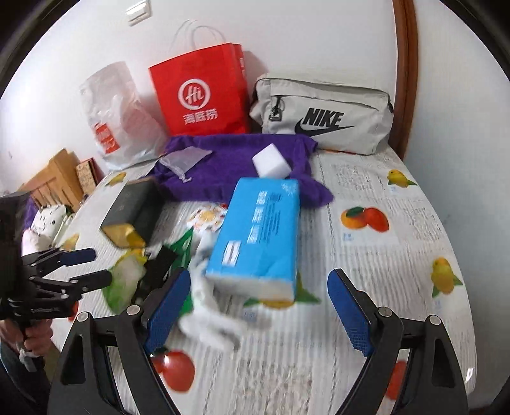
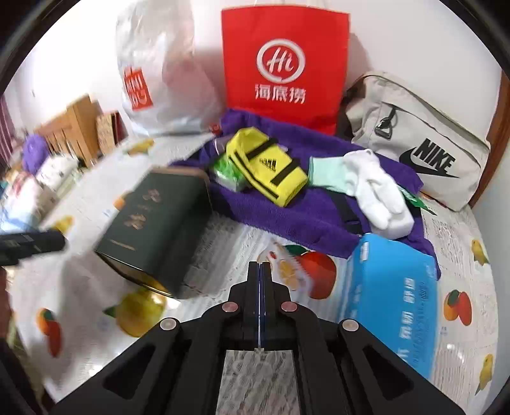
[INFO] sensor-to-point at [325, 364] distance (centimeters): 4.6
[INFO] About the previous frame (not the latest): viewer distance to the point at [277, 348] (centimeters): 17.1
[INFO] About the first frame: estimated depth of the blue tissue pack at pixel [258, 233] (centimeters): 20.7
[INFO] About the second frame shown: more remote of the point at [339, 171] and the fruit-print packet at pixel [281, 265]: point at [339, 171]
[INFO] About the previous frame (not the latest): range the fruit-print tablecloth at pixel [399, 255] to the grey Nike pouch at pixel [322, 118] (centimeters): 32.3
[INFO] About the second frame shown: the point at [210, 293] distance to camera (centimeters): 17.4
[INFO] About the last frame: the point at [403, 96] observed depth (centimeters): 22.1
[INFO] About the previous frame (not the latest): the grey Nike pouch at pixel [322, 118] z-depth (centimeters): 38.4
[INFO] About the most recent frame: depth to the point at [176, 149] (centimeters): 33.9
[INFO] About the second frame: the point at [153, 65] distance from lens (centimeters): 23.3
